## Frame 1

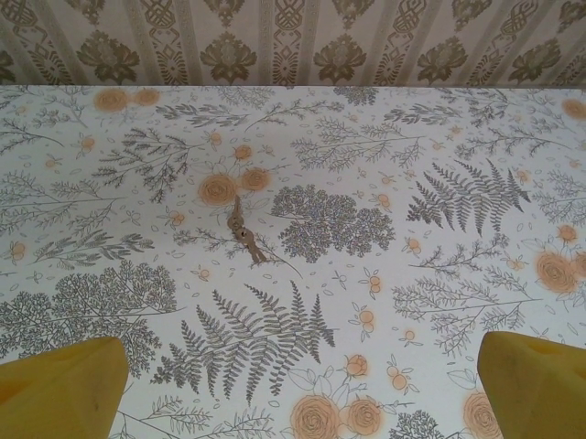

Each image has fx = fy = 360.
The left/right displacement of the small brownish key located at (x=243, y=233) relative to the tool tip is 2.2 in to the left.
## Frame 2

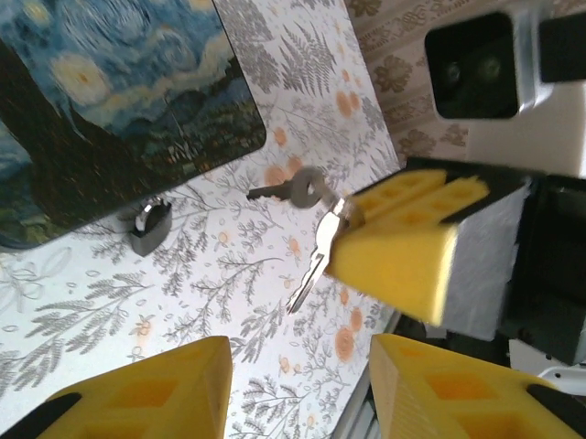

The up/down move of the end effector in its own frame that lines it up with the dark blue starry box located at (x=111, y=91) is 2.1 in up.
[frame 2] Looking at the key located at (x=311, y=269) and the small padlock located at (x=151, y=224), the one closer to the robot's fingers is the key.
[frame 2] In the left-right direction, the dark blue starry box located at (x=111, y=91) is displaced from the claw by 3.5 in to the left.
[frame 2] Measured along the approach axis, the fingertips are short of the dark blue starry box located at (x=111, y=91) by 4.2 in.
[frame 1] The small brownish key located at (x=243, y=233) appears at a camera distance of 14.2 in.
